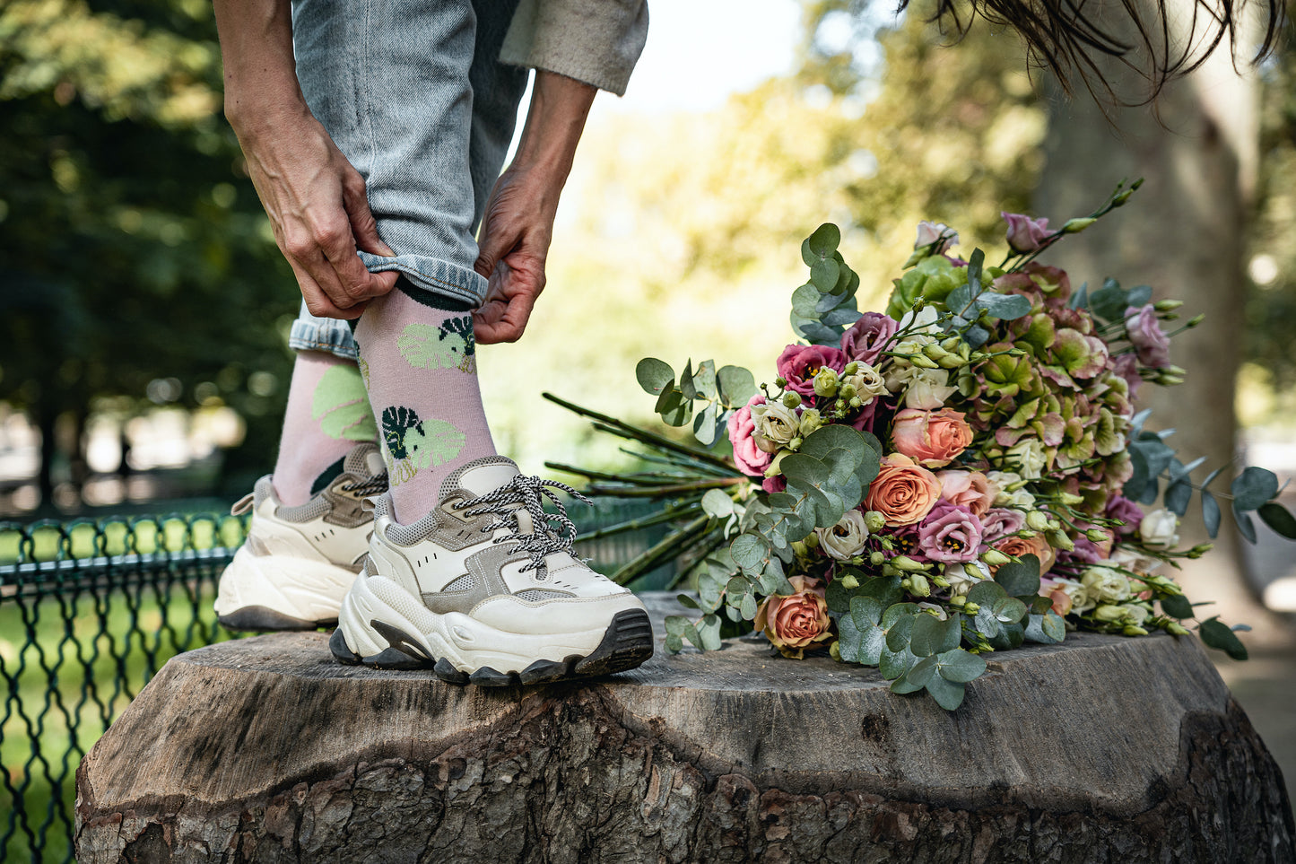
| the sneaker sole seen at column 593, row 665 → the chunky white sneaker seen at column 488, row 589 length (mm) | 108 |
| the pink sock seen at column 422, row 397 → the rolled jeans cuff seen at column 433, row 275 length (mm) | 100 |
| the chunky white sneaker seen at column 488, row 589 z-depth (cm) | 94 |
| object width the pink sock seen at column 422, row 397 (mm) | 90 |
